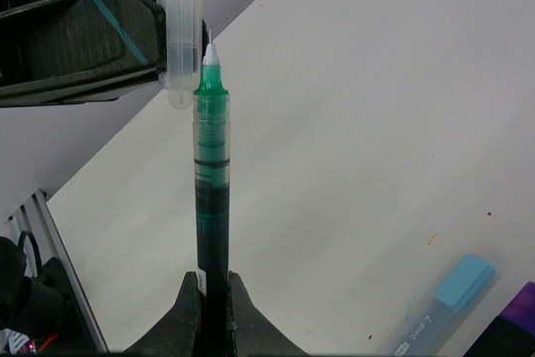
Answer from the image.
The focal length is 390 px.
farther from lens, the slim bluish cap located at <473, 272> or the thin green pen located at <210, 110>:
the slim bluish cap
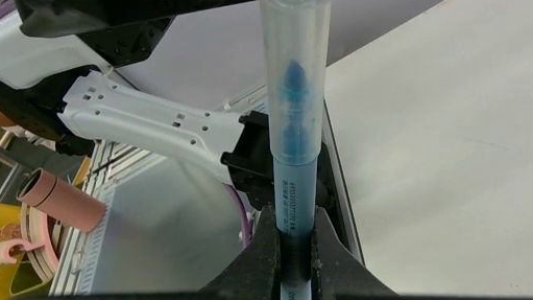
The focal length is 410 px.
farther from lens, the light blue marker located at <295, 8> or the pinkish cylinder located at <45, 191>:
the pinkish cylinder
